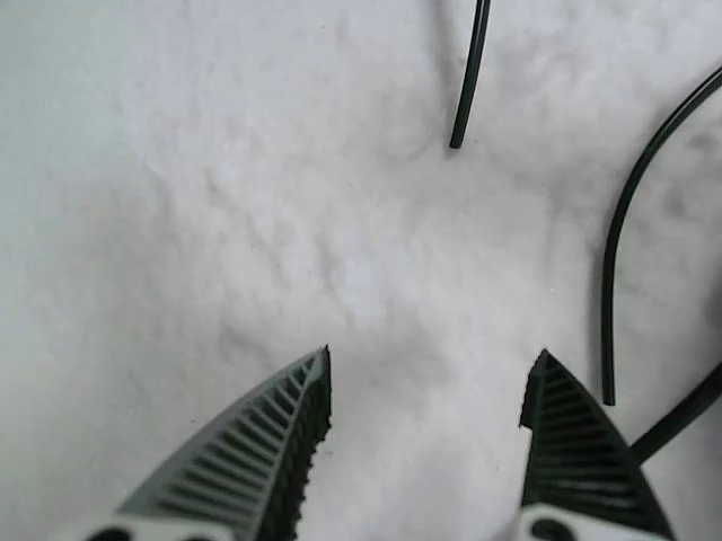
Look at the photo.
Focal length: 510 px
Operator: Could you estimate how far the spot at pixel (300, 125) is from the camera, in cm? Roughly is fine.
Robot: 16 cm
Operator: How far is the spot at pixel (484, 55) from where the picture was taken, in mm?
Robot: 154 mm
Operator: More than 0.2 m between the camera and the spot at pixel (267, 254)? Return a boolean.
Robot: false
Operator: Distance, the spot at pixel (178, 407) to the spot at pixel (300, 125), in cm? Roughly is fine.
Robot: 10 cm
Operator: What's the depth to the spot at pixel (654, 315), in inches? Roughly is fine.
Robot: 6 in
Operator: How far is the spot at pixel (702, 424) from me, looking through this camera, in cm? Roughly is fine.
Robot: 14 cm
